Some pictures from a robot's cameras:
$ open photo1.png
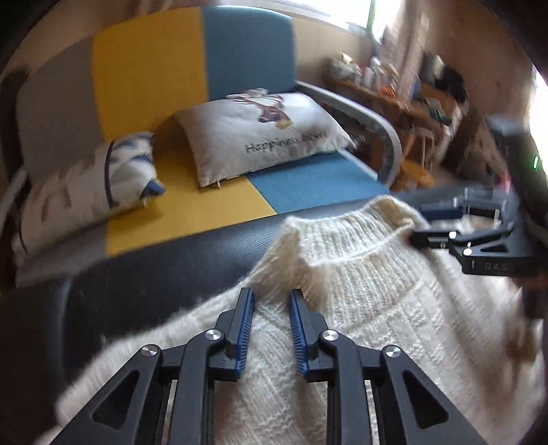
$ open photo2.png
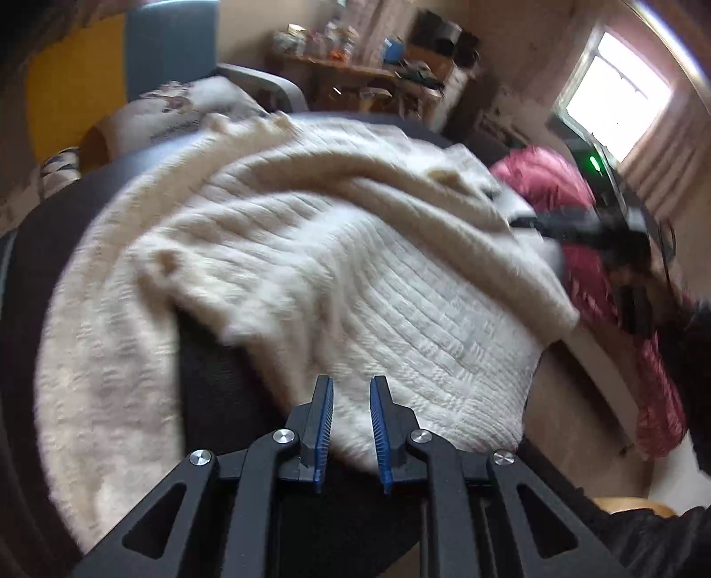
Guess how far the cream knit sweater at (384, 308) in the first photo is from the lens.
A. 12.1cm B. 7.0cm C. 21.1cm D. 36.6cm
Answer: A
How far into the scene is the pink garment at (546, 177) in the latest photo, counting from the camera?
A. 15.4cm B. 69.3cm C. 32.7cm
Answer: B
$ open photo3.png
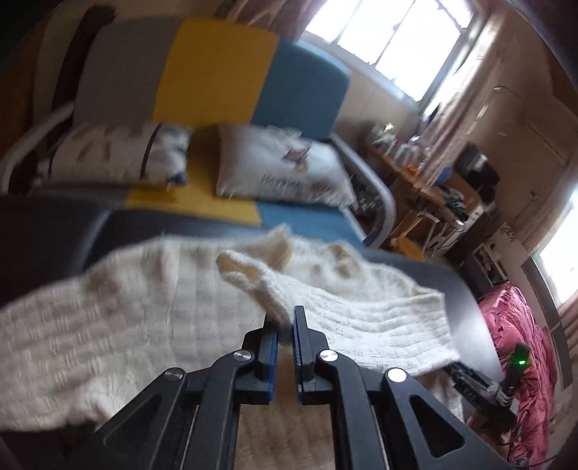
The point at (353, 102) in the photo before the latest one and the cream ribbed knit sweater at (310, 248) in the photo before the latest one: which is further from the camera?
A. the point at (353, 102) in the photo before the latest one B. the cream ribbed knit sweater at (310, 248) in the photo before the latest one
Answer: A
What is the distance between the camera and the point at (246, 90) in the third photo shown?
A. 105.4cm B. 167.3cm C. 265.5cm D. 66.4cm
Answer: D
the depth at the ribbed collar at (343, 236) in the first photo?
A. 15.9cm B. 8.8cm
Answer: A
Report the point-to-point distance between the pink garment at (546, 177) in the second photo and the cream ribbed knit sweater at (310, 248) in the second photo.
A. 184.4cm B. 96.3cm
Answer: B
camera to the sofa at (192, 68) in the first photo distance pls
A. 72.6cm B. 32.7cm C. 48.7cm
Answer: C
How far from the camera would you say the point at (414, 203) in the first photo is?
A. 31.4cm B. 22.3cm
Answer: B
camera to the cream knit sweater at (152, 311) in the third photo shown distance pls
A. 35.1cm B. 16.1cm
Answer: B
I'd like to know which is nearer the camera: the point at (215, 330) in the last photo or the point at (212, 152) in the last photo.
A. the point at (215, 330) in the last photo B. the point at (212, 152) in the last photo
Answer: A
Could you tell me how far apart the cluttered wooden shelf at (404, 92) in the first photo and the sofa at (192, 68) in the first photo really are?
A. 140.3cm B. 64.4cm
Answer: A
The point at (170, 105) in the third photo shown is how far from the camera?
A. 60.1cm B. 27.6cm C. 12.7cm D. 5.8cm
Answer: A
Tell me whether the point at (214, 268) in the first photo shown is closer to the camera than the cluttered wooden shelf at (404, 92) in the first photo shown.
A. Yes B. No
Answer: A
